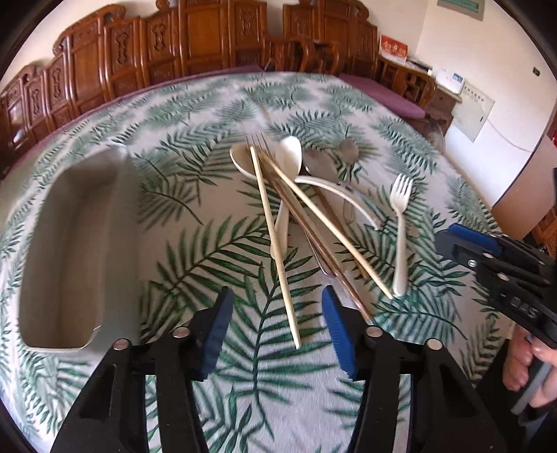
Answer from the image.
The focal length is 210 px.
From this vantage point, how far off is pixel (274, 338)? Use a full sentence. From the viewpoint of this photo, pixel (274, 338) is 14.0 centimetres away.
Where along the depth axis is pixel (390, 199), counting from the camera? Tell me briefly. Pixel (390, 199) is at a depth of 22.8 centimetres.
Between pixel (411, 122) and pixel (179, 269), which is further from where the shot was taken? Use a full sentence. Checking pixel (179, 269) against pixel (411, 122), the farther from the camera turns out to be pixel (411, 122).
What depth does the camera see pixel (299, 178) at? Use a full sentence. In this image, the depth of pixel (299, 178) is roughly 20.6 centimetres.
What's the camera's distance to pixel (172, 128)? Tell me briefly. Judging by eye, pixel (172, 128) is 28.5 centimetres from the camera.
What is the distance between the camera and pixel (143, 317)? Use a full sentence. From where the picture was taken, pixel (143, 317) is about 13.5 centimetres away.
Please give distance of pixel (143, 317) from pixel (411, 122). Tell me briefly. From pixel (143, 317) to pixel (411, 122) it is 126.0 centimetres.
